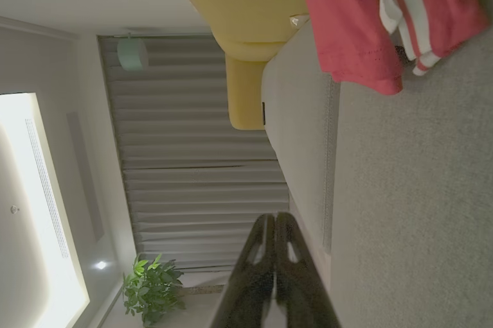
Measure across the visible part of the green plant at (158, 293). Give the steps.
True span: about 59.3 cm
Opposite edges: (122, 295), (178, 292)
Span in pixels = sqrt((178 - 122)^2 + (295 - 292)^2) = 56 px
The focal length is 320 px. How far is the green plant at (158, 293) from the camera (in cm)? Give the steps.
Distance from the camera = focal length * true span / span in pixels = 320 * 59.3 / 56 = 338.9 cm
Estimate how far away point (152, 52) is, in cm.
351.6
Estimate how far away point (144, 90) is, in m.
3.646
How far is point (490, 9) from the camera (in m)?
0.140
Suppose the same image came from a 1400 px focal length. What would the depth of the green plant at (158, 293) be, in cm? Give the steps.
Distance from the camera = focal length * true span / span in pixels = 1400 * 59.3 / 56 = 1482.5 cm
